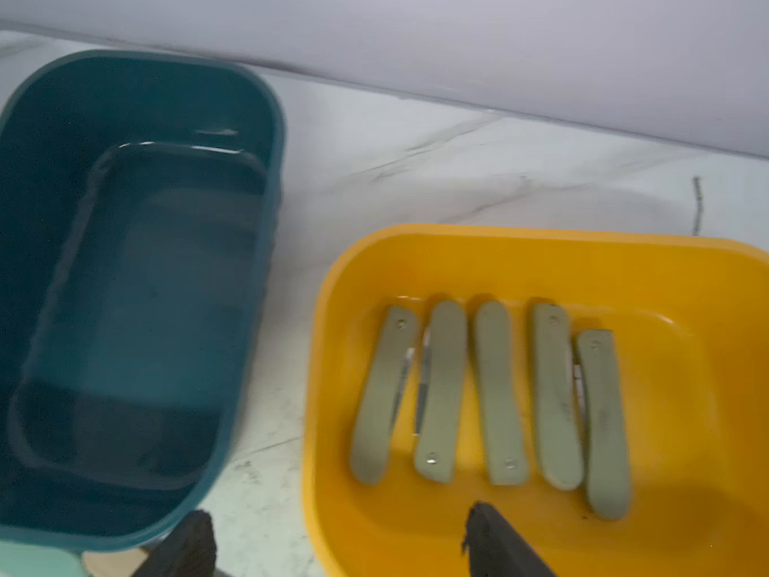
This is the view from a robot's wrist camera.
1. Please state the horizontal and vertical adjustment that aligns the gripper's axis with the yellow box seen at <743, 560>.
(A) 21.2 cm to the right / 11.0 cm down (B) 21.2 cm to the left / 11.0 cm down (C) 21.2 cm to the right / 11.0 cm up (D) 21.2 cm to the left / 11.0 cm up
A
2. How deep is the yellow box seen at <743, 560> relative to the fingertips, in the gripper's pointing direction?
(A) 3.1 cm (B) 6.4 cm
B
